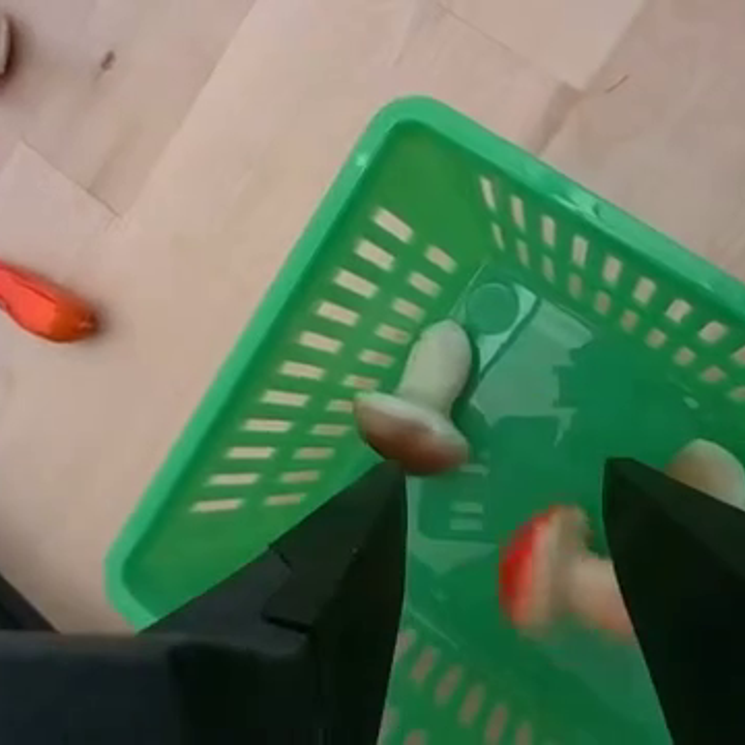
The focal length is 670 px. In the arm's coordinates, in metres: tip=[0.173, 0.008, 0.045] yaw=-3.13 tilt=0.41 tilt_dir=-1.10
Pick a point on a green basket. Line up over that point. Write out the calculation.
Green basket: at (642, 359)
Spot straight below the gripper: (524, 460)
Error right in the image ≈ 0.027 m
Error up in the image ≈ 0.025 m
Image right, in the arm's axes = (cos(yaw), sin(yaw)) = (cos(-3.13), sin(-3.13)) = (-1.000, -0.012)
Image up, in the arm's axes = (-sin(yaw), cos(yaw)) = (0.012, -1.000)
Move = error right * image right + error up * image up = 0.027 * (-1.000, -0.012) + 0.025 * (0.012, -1.000) = (-0.027, -0.025) m
Target = tip + move = (0.173, 0.008) + (-0.027, -0.025) = (0.146, -0.017) m
Length of the move = sqrt((-0.027)^2 + (-0.025)^2) = 0.037 m
Lined up to begin with (within 0.02 m)? 0.037 >= 0.02, so no
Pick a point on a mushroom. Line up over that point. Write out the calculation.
Mushroom: at (402, 416)
Spot straight below the gripper: (524, 460)
Error right in the image ≈ -0.025 m
Error up in the image ≈ 0.011 m
Image right, in the arm's axes = (cos(yaw), sin(yaw)) = (cos(-3.13), sin(-3.13)) = (-1.000, -0.012)
Image up, in the arm's axes = (-sin(yaw), cos(yaw)) = (0.012, -1.000)
Move = error right * image right + error up * image up = -0.025 * (-1.000, -0.012) + 0.011 * (0.012, -1.000) = (0.025, -0.011) m
Target = tip + move = (0.173, 0.008) + (0.025, -0.011) = (0.198, -0.003) m
Length of the move = sqrt(0.025^2 + (-0.011)^2) = 0.027 m
Lined up to begin with (within 0.02 m)? 0.027 >= 0.02, so no
